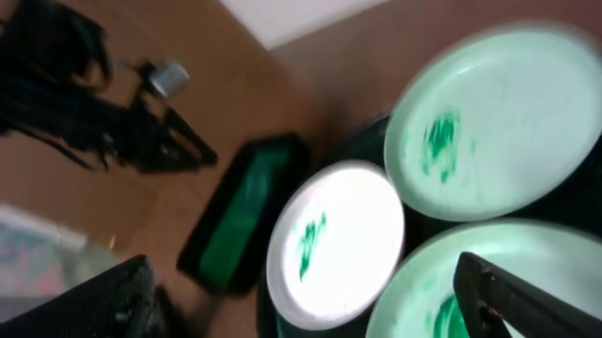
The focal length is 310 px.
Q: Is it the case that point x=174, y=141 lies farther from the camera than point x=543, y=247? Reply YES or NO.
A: YES
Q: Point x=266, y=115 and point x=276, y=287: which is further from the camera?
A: point x=266, y=115
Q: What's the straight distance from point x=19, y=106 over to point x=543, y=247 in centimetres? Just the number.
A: 44.5
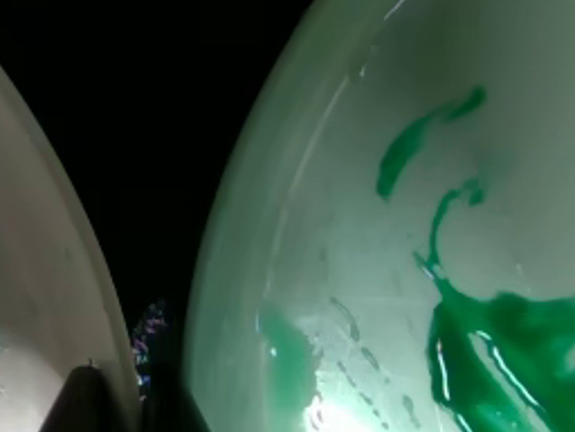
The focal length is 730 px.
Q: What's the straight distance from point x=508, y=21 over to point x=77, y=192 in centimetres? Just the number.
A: 5.9
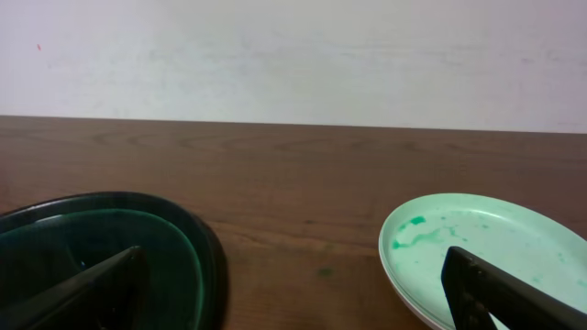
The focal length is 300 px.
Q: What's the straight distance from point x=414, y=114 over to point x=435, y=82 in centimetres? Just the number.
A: 6.7
